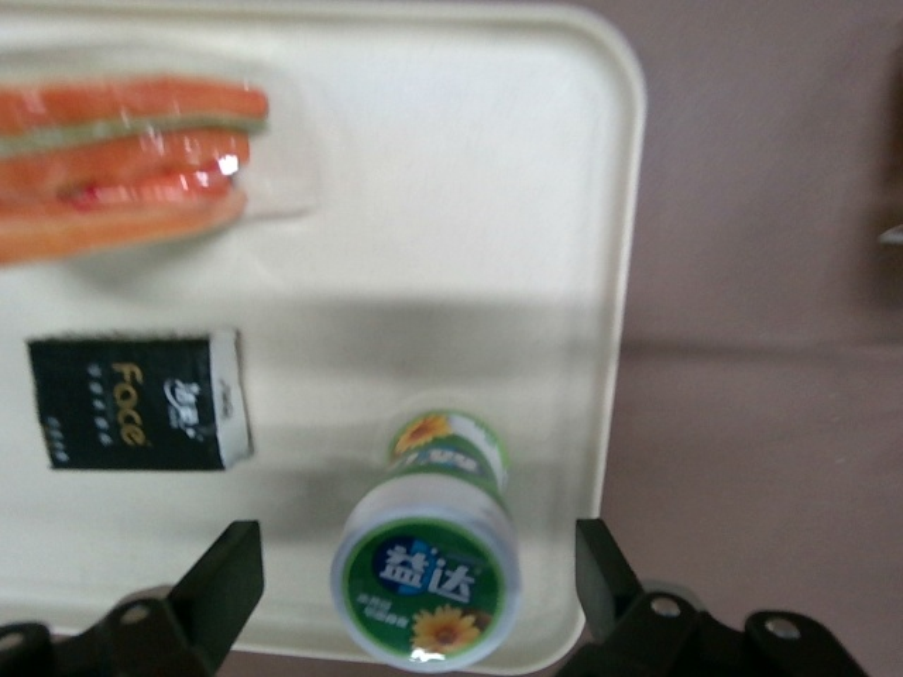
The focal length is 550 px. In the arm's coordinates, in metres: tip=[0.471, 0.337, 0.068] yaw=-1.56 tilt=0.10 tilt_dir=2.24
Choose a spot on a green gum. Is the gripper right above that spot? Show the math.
Green gum: at (435, 554)
Going straight down, the gripper lands at: (423, 525)
Error right in the image: about 0.004 m
Error up in the image: about -0.005 m
Image right, in the arm's axes = (cos(yaw), sin(yaw)) = (cos(-1.56), sin(-1.56)) = (0.011, -1.000)
Image up, in the arm's axes = (-sin(yaw), cos(yaw)) = (1.000, 0.011)
Move = error right * image right + error up * image up = 0.004 * (0.011, -1.000) + (-0.005) * (1.000, 0.011) = (-0.005, -0.004) m
New position = tip + move = (0.471, 0.337) + (-0.005, -0.004) = (0.466, 0.333) m
Length of the move = sqrt((-0.005)^2 + (-0.004)^2) = 0.006 m
Lined up (within 0.02 m)? 0.006 < 0.02, so yes
